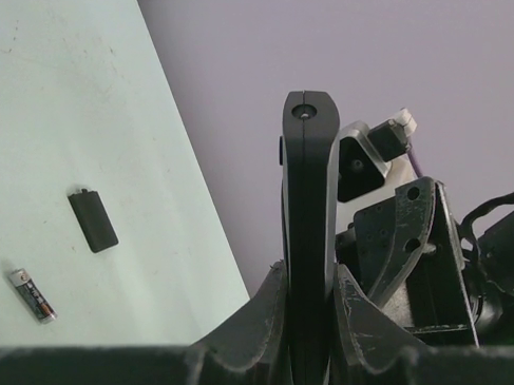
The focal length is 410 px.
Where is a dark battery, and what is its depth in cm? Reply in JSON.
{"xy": [21, 280], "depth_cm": 27.5}
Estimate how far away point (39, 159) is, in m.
0.342
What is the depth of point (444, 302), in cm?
19.9
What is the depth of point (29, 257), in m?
0.295
